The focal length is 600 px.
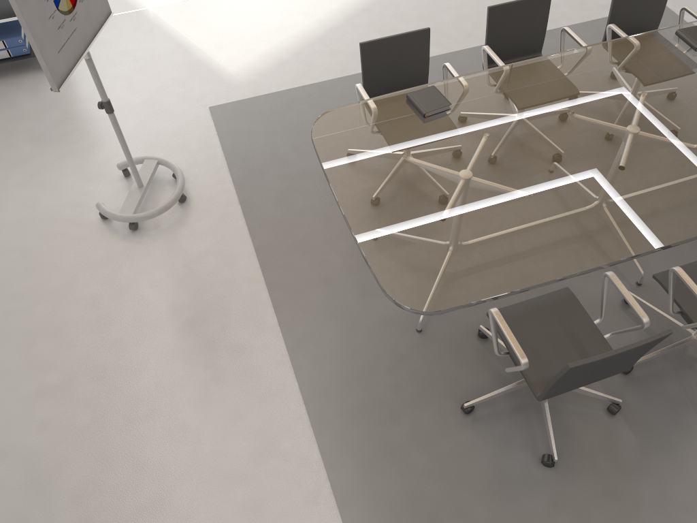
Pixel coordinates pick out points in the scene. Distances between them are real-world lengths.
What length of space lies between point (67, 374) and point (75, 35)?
163 cm

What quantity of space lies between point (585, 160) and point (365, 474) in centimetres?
175

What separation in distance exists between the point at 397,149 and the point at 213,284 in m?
1.26

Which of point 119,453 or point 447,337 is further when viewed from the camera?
point 447,337

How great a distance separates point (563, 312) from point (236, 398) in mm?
1569

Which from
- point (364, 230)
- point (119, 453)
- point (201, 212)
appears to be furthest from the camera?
point (201, 212)

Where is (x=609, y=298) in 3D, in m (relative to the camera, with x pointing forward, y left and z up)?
(3.20, -1.38, -0.20)

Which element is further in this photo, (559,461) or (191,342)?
(191,342)

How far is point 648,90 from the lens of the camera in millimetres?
3127

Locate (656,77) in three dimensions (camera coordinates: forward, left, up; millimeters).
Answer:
(3192, -1629, 970)

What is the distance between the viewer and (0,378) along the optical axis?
2999mm

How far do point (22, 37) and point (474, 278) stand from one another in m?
3.94

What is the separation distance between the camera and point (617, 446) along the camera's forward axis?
271cm

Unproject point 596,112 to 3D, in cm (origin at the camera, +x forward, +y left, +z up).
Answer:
(303, -124, 75)

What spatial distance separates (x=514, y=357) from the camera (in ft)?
8.28

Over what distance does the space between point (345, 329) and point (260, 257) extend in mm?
685

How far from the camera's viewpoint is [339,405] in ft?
9.40

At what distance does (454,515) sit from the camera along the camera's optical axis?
2547mm

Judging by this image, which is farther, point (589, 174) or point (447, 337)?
point (447, 337)

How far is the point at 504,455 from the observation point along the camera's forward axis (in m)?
2.70

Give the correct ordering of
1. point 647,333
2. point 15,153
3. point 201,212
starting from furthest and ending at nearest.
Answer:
point 15,153, point 201,212, point 647,333

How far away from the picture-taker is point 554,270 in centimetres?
243

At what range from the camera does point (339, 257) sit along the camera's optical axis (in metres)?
3.42
